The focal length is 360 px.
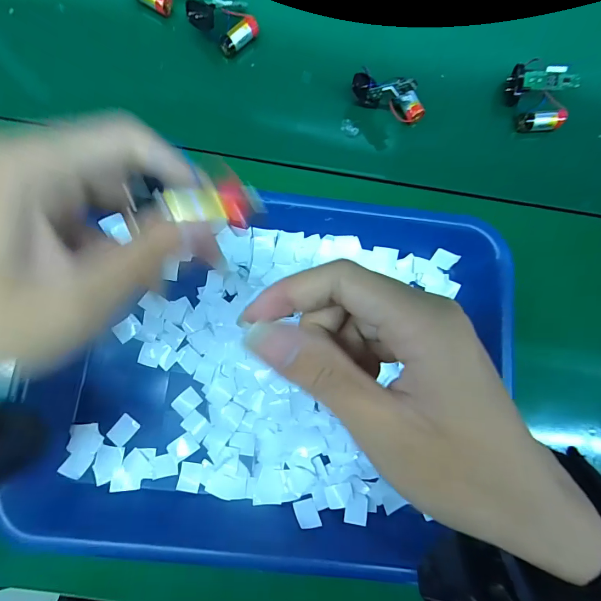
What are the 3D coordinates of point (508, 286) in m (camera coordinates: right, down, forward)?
(0.153, -0.010, 0.267)

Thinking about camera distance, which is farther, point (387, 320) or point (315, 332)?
point (315, 332)

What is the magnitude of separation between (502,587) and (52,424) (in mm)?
280

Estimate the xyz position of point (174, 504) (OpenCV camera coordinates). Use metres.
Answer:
(-0.090, 0.146, 0.260)

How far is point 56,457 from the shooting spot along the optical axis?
0.252 meters

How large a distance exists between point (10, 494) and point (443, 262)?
34.5 centimetres

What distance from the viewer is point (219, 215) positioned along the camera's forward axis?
0.475ft

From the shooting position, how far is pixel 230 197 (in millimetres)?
148

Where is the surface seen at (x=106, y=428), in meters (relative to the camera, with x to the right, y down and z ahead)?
(-0.143, 0.094, 0.267)

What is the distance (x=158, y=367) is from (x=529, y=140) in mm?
382

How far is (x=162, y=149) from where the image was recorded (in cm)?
14.8

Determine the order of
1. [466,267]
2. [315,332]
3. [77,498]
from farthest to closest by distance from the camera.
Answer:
[466,267]
[77,498]
[315,332]

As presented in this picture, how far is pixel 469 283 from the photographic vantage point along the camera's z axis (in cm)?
29.1

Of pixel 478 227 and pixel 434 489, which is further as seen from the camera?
pixel 478 227

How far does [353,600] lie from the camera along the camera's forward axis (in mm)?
249

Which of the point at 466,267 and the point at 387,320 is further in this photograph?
the point at 466,267

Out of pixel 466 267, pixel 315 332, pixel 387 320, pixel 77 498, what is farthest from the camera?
pixel 466 267

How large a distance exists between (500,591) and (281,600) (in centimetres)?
17.5

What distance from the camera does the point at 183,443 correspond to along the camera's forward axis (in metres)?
0.264

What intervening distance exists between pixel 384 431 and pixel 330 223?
186 millimetres

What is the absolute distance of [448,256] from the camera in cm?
29.3

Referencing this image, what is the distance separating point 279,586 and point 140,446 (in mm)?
143

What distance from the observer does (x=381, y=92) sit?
11.86 inches
